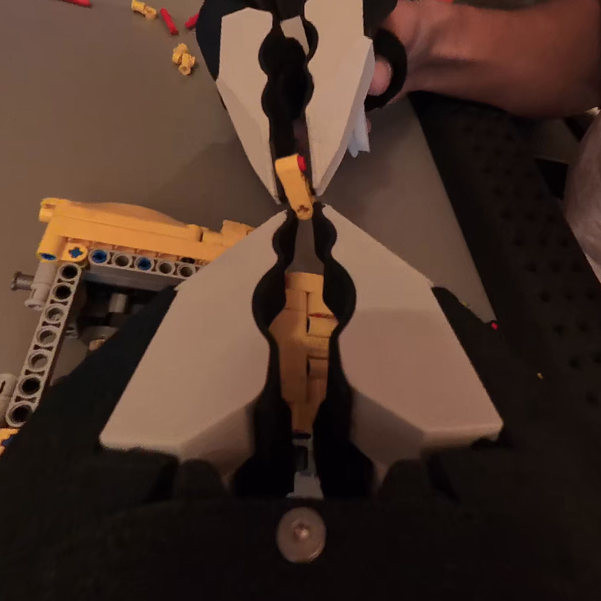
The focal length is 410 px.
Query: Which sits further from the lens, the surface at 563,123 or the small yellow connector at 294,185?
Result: The surface at 563,123
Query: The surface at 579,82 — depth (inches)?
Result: ~12.8in
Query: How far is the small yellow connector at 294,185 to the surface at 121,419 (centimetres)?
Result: ~9.0cm
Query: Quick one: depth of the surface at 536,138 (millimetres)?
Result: ~425mm
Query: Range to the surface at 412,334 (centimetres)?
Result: ~8.4cm
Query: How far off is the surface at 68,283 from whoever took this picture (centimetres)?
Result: ~15.0cm
